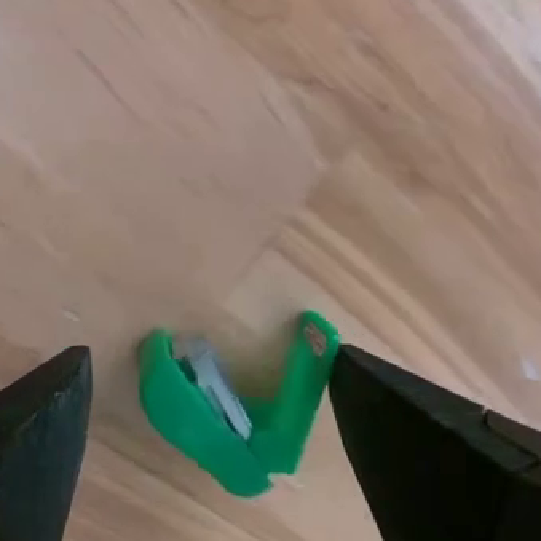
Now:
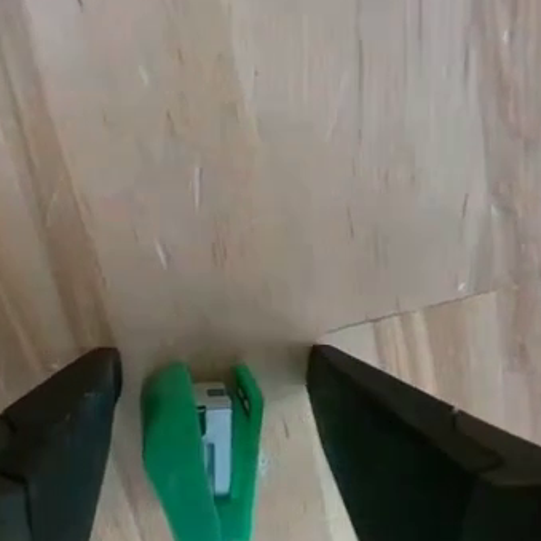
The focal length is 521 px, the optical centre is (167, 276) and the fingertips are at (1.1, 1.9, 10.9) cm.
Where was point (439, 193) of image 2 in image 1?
[237, 113]
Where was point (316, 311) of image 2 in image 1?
[214, 276]
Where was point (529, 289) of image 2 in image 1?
[379, 125]
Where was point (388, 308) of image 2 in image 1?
[273, 225]
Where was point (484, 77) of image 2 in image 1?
[200, 0]
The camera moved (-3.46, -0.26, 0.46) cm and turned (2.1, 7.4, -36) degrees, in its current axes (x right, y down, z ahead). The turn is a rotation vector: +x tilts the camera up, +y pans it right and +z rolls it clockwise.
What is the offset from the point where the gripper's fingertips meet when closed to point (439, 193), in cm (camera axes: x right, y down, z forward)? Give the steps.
Same point in image 1: (237, 113)
Lens distortion: small
Without the rotation = (237, 113) rotated by (-2.1, -7.4, 36) degrees = (247, 185)
Shift in x = 247 - 439 = -192 px
Pixels from centre = 247 - 167 = 80 px
Depth = (focal length · move right - pixels from centre · move ahead) / shift = (521 · (-3.46) - 80 · 0.46) / (-192) = (-1802.66 - 36.8) / (-192) = -1839.46 / (-192) = 9.6 cm
Right of the camera = (x - centre x) · depth / focal length = (439 - 167) · 9.6 / 521 = 5.0 cm
Down from the camera = (y - centre y) · depth / focal length = (193 - 276) · 9.6 / 521 = -1.5 cm
Offset = (right, down, depth) - fingertips = (5.0, -1.5, 9.6) - (1.1, 1.9, 10.9) = (3.9, -3.4, -1.3) cm
Between the fingers? no
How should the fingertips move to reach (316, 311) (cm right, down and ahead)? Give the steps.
Same point in image 1: (214, 276)
Lens distortion: small
Without the rotation = (214, 276) rotated by (-2.1, -7.4, 36) degrees = (136, 301)
Shift in x = 136 - 316 = -180 px
Pixels from centre = 136 - 167 = -31 px
Depth = (focal length · move right - pixels from centre · move ahead) / shift = (521 · (-3.46) - (-31) · 0.46) / (-180) = (-1802.66 - (-14.26)) / (-180) = -1788.4 / (-180) = 9.9 cm
Right of the camera = (x - centre x) · depth / focal length = (316 - 167) · 9.9 / 521 = 2.8 cm
Down from the camera = (y - centre y) · depth / focal length = (311 - 276) · 9.9 / 521 = 0.7 cm
Offset = (right, down, depth) - fingertips = (2.8, 0.7, 9.9) - (1.1, 1.9, 10.9) = (1.7, -1.2, -1.0) cm
Between the fingers? maybe
